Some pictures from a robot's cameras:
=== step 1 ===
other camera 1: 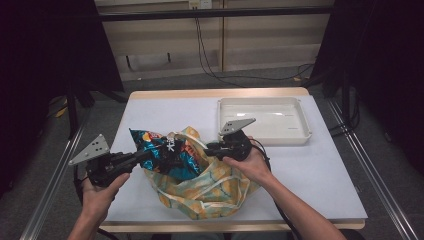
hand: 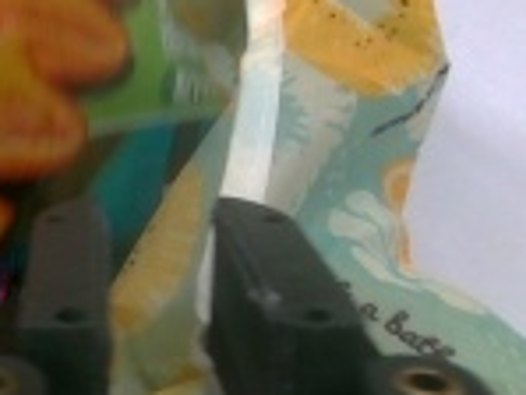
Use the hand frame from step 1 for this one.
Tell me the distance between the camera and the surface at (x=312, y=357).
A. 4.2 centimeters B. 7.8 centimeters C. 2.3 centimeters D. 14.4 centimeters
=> B
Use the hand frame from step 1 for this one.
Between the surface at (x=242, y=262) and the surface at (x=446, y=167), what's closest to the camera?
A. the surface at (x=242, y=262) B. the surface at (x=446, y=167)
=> A
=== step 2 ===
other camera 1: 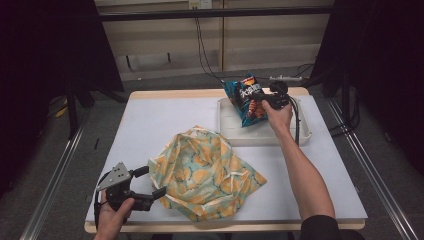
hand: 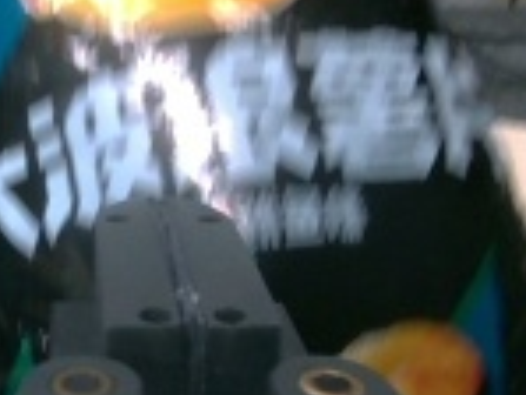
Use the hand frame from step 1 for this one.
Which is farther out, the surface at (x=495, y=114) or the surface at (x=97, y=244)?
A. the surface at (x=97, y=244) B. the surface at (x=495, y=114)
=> B
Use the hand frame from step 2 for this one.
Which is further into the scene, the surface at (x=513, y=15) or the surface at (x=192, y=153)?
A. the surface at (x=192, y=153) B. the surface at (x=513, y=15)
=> B
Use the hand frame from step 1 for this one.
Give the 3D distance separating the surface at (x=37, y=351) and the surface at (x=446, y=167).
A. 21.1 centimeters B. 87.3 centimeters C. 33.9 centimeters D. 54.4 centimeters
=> A
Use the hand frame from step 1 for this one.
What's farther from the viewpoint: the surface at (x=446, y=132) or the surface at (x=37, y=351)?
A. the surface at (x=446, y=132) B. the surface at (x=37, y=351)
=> A
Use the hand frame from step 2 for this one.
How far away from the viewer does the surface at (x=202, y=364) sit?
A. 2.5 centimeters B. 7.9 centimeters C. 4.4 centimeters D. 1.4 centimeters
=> B
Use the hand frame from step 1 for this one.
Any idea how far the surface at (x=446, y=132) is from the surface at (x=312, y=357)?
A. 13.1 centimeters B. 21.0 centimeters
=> B
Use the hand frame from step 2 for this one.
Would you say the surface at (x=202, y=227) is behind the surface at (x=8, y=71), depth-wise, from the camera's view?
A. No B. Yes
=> A
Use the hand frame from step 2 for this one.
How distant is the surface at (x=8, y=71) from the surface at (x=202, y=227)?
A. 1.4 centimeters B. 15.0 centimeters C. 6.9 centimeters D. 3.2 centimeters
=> C
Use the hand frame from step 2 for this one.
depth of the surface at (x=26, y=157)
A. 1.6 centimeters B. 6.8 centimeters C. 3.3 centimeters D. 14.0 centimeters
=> D
